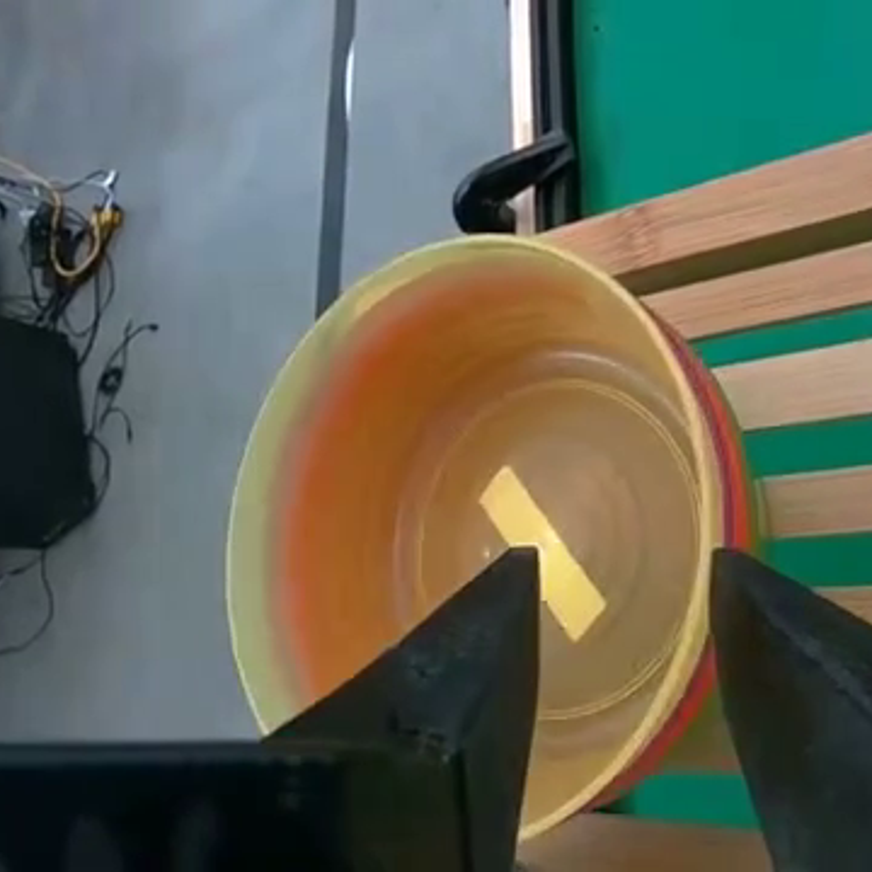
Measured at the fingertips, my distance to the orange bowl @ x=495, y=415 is 85 millimeters.
